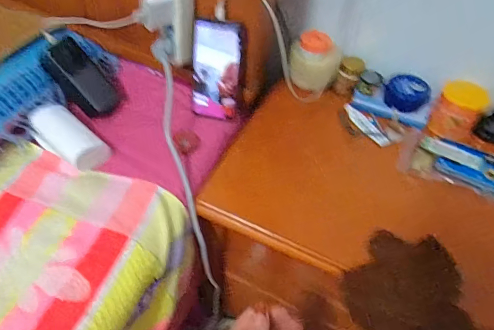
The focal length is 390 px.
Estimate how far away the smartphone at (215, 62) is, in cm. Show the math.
Edges: (220, 21), (214, 118)
Physical size parallel to the image plane ≈ 15.6 cm
Apparent size = √((220 - 214)² + (118 - 21)²) = 97 px
Distance = focal length × physical size / apparent size = 390 × 15.6 / 97 = 62.7 cm
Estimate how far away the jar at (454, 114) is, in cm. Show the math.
Edges: (471, 81), (442, 137)
Physical size parallel to the image plane ≈ 10.7 cm
Apparent size = √((471 - 442)² + (137 - 81)²) = 63 px
Distance = focal length × physical size / apparent size = 390 × 10.7 / 63 = 66.2 cm
